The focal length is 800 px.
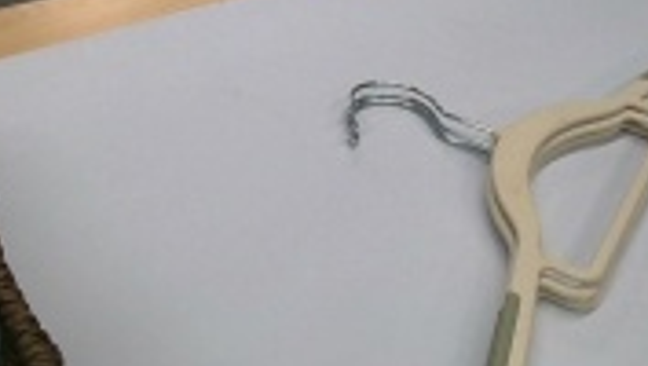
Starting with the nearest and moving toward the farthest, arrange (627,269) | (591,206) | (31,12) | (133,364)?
(133,364)
(627,269)
(591,206)
(31,12)

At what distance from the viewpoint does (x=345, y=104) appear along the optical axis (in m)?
0.443

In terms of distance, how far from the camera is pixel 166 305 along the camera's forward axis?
0.318 meters

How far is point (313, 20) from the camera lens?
0.515m

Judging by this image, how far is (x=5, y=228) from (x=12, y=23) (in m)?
0.221

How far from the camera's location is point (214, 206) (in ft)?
1.207

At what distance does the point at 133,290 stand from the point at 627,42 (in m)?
0.369

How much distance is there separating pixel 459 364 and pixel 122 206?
0.536 feet

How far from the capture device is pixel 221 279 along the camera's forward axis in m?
0.332

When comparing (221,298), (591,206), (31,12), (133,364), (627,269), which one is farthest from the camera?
(31,12)

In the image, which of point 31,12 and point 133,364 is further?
point 31,12

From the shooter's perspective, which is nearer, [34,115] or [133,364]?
[133,364]

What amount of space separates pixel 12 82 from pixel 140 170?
0.349ft

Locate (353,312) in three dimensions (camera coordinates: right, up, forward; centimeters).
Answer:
(1.1, -5.3, 32.7)

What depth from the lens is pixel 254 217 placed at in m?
0.365

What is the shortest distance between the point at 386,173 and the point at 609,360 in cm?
13.4

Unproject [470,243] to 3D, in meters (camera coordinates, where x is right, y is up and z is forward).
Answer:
(0.065, -0.027, 0.366)

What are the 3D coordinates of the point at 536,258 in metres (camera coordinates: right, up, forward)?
(0.090, -0.032, 0.350)

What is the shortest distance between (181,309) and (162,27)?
230 millimetres

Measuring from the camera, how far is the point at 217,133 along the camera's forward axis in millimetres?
411

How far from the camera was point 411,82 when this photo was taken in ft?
1.531

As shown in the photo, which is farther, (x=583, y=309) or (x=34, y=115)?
(x=34, y=115)

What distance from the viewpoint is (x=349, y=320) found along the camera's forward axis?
324mm
